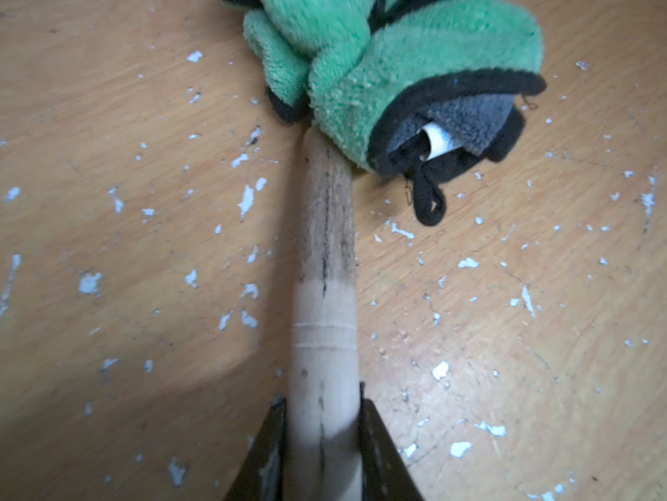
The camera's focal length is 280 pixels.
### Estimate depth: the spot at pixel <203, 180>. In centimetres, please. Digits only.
13.0

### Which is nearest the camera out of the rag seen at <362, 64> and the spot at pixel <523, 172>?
rag seen at <362, 64>

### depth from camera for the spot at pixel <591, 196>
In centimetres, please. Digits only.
16.2

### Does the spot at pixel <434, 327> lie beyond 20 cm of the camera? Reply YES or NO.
NO.

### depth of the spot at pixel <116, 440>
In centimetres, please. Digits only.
10.0

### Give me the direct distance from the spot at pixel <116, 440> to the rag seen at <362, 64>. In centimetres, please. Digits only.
16.4

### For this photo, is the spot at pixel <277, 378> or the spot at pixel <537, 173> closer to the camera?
spot at pixel <277, 378>

